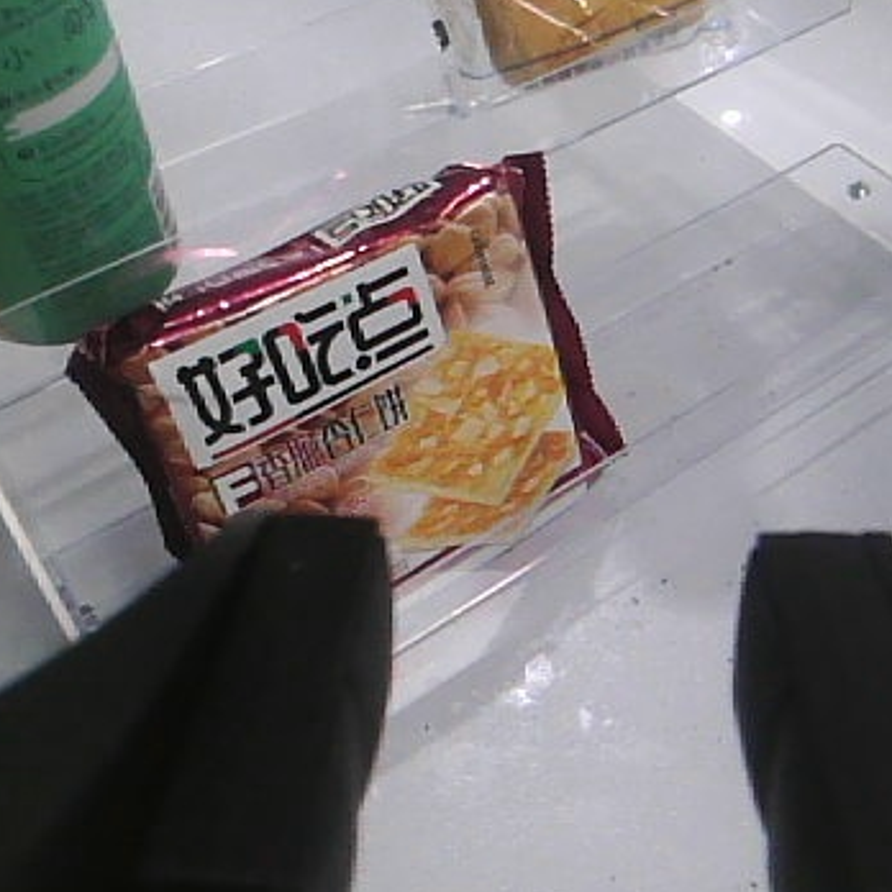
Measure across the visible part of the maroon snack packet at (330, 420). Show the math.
Physical span ≈ 13.6 cm
Opposite edges: (154, 503), (567, 310)
Apparent span = √((567 - 154)² + (503 - 310)²) = 456 px
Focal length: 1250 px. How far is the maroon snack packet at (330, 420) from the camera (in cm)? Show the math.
Depth = focal length · physical span / apparent span = 1250 · 13.6 / 456 = 37.3 cm
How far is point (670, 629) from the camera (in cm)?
40.7
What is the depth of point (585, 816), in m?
0.36
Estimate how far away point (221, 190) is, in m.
0.57
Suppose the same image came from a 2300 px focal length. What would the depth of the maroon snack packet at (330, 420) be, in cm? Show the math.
Depth = focal length · physical span / apparent span = 2300 · 13.6 / 456 = 68.6 cm
